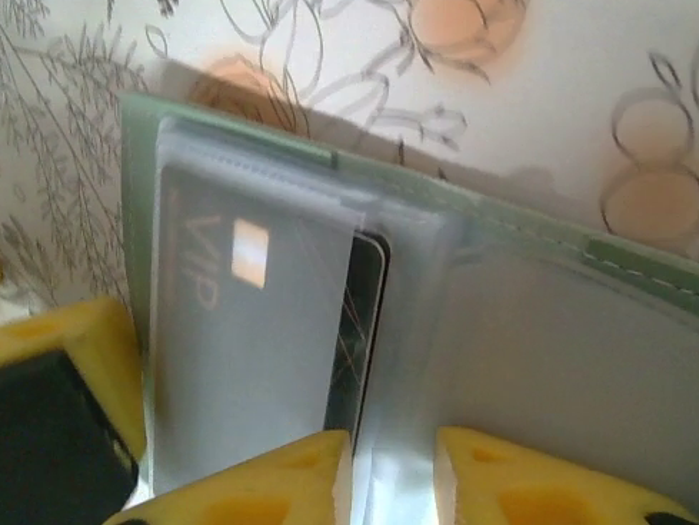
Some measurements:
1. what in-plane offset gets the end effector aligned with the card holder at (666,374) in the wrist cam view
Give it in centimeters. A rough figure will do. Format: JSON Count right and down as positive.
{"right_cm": 4, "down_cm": -2}
